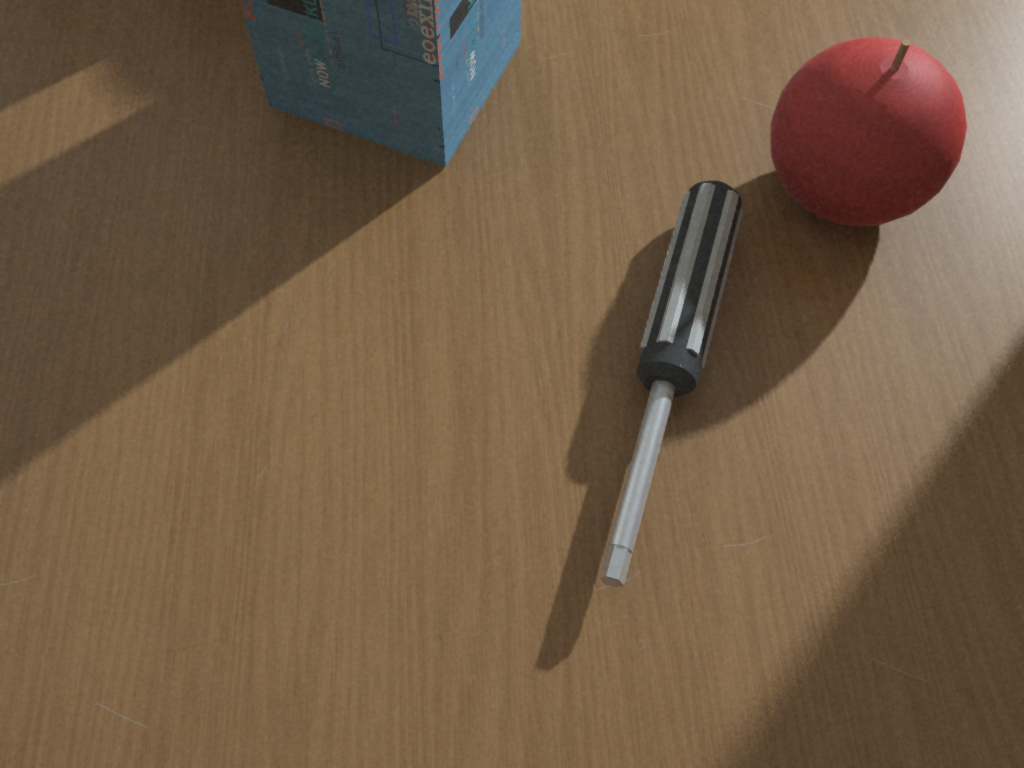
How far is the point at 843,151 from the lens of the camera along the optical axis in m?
0.310

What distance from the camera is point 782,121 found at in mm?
326

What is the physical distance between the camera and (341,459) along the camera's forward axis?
305mm

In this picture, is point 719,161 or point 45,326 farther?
point 719,161

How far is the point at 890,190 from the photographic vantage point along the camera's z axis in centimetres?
31.3

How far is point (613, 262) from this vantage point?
13.45 inches

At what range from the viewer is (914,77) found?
30.8cm

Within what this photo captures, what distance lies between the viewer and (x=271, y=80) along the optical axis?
0.360 meters

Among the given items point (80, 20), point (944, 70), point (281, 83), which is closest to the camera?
point (944, 70)

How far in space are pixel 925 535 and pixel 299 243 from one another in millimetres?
220

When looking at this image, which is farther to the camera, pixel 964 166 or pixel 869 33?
pixel 869 33

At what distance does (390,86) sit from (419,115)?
14 millimetres

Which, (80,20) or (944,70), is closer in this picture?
(944,70)

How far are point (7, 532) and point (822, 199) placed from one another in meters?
0.268

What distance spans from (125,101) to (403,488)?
0.626 feet

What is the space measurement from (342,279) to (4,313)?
0.110 meters

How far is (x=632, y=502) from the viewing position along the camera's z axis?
285 mm

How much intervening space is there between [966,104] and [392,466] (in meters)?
0.255

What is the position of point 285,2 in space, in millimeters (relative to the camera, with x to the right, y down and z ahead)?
(-73, -122, 323)

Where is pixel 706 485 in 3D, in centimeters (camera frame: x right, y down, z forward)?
(5.8, 3.0, 30.2)

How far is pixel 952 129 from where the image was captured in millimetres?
310

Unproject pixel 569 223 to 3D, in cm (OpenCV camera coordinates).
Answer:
(2.0, -5.6, 34.9)

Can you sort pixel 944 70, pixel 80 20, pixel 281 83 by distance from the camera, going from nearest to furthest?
1. pixel 944 70
2. pixel 281 83
3. pixel 80 20
